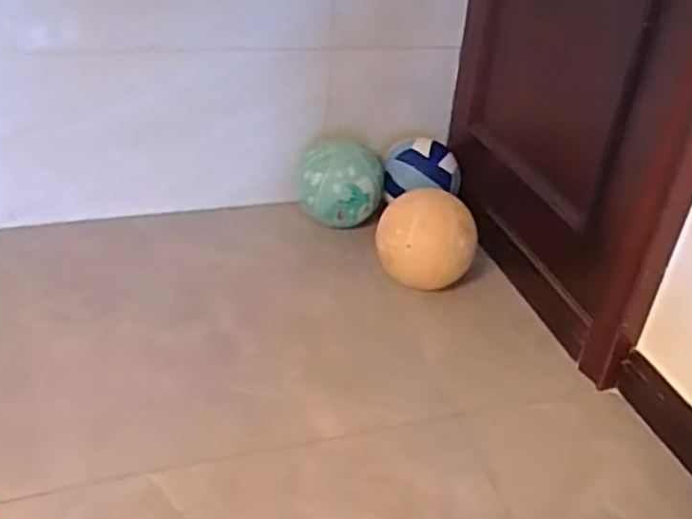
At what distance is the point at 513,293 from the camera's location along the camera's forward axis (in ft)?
5.099

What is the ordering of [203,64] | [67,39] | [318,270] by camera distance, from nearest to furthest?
[318,270] → [67,39] → [203,64]

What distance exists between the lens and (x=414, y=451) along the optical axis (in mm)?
1140

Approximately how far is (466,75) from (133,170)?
2.992ft

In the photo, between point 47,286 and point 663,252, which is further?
point 47,286

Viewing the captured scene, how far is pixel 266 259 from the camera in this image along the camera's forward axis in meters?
1.619

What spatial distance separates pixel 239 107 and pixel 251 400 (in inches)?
40.52

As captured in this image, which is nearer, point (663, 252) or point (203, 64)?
point (663, 252)

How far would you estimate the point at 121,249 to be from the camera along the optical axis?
1.683 metres

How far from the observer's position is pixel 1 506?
3.358 feet

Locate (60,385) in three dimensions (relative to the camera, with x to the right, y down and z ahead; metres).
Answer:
(-0.496, 0.219, 1.265)

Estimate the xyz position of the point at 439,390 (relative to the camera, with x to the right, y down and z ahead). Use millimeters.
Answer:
(180, 251, 1371)

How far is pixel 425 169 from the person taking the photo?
66.71 inches

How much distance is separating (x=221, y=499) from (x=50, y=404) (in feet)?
1.182

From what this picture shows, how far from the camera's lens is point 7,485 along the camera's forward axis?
42.05 inches

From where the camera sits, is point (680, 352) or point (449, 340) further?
point (449, 340)

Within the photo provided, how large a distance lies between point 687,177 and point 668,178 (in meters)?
0.029

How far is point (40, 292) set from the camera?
1.511m

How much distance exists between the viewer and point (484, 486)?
3.622 feet

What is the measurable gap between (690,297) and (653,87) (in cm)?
34.7

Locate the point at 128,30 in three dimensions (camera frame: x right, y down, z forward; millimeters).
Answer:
(-575, -606, 1923)

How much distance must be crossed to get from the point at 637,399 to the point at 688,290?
0.234 m

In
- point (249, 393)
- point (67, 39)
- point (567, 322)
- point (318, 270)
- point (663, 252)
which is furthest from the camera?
point (67, 39)
